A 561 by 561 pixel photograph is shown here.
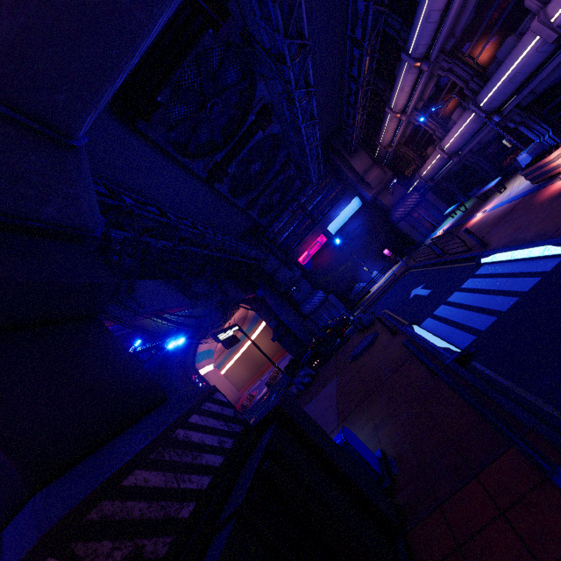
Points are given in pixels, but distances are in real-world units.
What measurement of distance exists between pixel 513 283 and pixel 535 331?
8.83 ft

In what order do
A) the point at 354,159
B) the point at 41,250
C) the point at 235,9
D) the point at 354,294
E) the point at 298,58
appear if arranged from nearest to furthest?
the point at 41,250
the point at 235,9
the point at 298,58
the point at 354,159
the point at 354,294

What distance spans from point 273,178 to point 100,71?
17.8 m

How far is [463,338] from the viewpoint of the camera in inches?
302

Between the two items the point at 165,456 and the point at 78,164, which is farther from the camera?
the point at 78,164

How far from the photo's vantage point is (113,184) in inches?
459

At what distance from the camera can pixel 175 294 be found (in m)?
15.6

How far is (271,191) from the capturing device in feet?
74.4

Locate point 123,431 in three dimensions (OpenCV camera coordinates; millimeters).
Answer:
(-1995, 1917, 3557)

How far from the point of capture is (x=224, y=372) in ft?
253

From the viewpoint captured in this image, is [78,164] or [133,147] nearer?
[78,164]

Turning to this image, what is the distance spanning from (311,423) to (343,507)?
1216 millimetres

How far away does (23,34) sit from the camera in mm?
2863

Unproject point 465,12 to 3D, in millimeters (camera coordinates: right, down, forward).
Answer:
(8325, -12083, 12656)

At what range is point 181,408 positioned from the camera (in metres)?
4.00

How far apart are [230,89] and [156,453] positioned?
12646 millimetres

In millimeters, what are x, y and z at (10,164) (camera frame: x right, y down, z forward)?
(-3465, -1493, 3605)

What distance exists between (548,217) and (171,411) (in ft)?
38.2

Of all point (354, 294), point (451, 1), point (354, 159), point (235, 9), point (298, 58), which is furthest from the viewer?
point (354, 294)

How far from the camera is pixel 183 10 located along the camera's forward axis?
28.0 feet

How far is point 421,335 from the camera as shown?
9625mm

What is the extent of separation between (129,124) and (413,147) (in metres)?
22.9

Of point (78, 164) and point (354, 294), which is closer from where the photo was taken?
point (78, 164)
